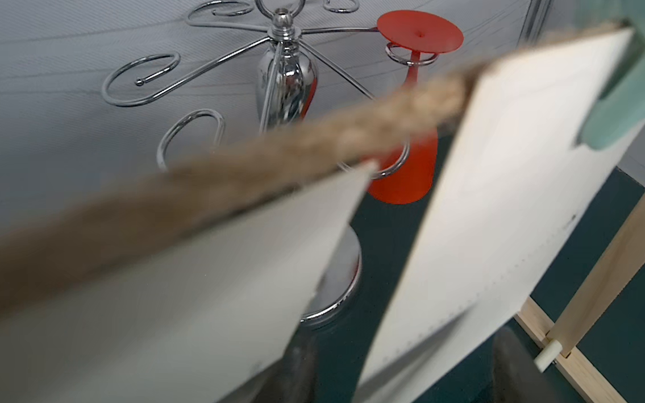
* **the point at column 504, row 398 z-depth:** 8.6 cm
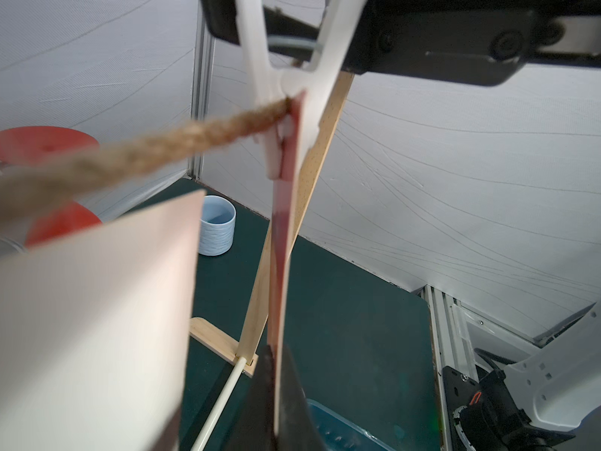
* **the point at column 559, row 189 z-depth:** 52.2 cm
